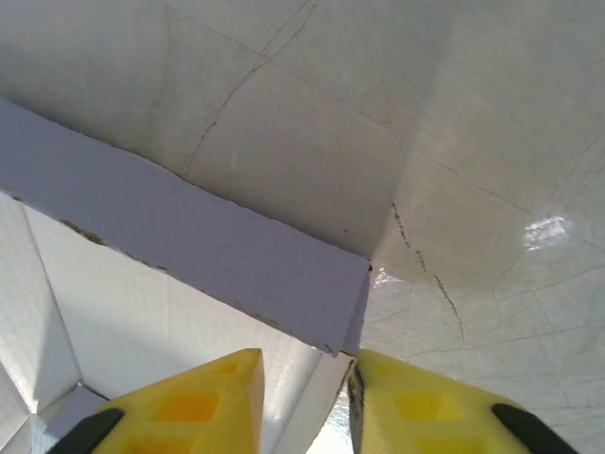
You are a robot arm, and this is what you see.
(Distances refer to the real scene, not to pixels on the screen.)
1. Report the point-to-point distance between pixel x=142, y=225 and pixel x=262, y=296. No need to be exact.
0.03 m
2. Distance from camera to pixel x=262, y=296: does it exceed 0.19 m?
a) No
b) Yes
a) No
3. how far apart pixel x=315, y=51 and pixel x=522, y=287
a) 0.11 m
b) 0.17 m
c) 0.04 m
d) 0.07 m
d) 0.07 m
